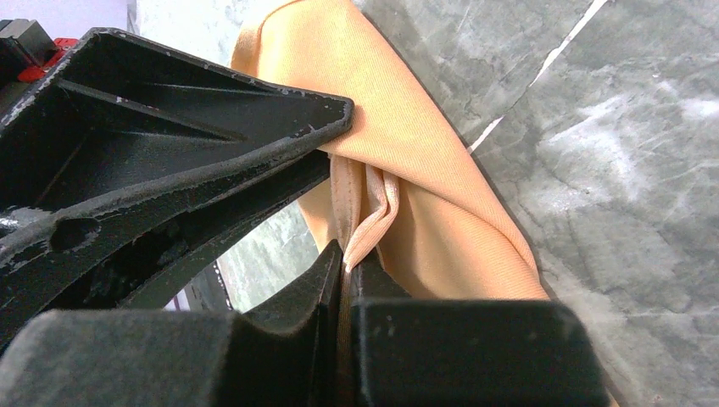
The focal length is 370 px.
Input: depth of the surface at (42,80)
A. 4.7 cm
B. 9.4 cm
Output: B. 9.4 cm
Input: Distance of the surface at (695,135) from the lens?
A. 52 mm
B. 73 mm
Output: B. 73 mm
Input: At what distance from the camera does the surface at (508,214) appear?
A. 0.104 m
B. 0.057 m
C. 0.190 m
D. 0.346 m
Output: A. 0.104 m
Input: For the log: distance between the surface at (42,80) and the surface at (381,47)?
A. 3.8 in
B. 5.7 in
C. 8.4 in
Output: A. 3.8 in
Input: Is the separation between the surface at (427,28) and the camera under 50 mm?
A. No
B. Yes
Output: A. No
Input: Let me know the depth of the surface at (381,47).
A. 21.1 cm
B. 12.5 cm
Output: B. 12.5 cm
